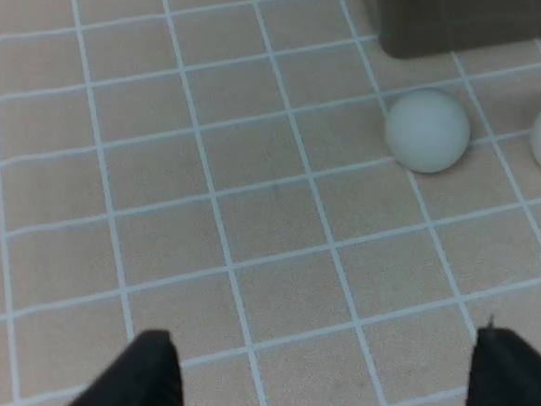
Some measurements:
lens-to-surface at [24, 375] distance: 34.9 cm.
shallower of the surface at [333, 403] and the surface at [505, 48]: The surface at [333, 403].
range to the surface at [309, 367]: 35.2 cm.
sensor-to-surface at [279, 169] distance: 40.3 cm.
